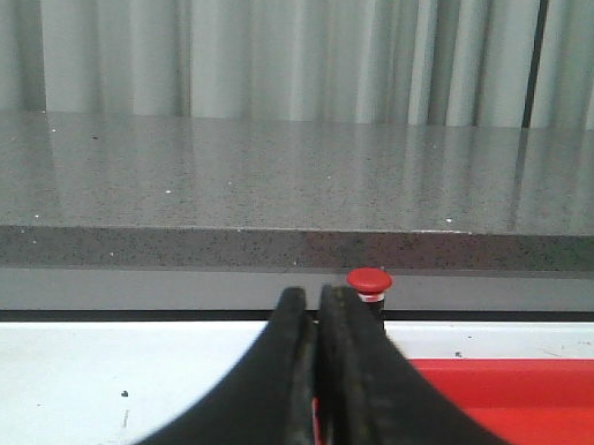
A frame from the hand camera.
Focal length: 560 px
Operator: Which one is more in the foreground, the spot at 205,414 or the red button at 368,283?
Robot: the spot at 205,414
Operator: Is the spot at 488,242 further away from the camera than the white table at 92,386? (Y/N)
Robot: Y
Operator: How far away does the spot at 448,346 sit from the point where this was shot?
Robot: 52.5 cm
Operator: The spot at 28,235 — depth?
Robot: 52.5 cm
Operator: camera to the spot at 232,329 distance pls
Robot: 54.6 cm
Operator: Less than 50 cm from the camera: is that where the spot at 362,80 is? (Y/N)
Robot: N
